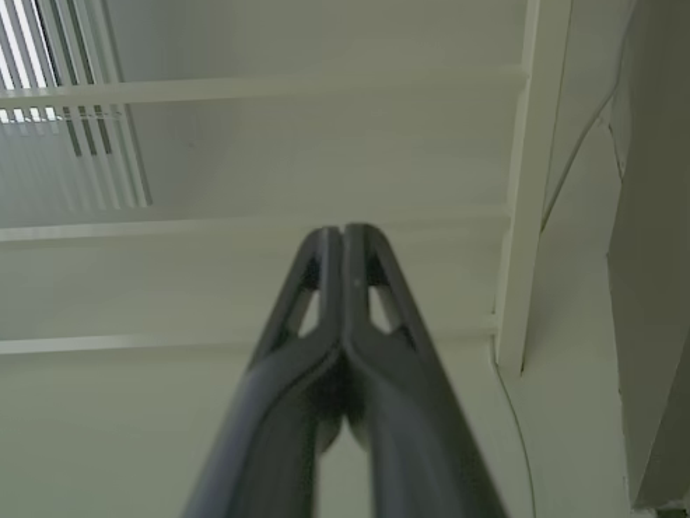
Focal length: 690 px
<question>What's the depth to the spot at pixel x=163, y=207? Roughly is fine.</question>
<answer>1.07 metres</answer>
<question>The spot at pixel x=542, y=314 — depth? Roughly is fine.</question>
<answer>1.04 metres</answer>
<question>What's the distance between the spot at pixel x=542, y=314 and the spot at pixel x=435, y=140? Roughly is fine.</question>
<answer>0.30 metres</answer>
